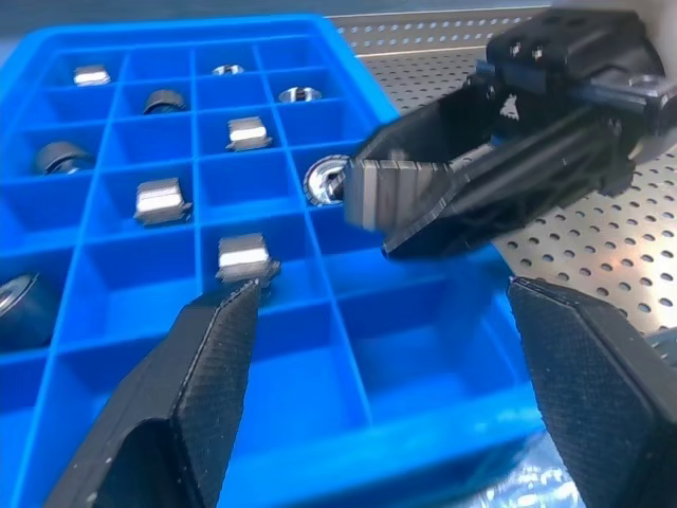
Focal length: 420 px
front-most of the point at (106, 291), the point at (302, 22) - the point at (106, 291)
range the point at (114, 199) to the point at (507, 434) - 0.22 m
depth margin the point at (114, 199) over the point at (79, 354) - 0.08 m
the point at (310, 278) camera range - 0.21 m
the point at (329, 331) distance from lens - 0.18 m
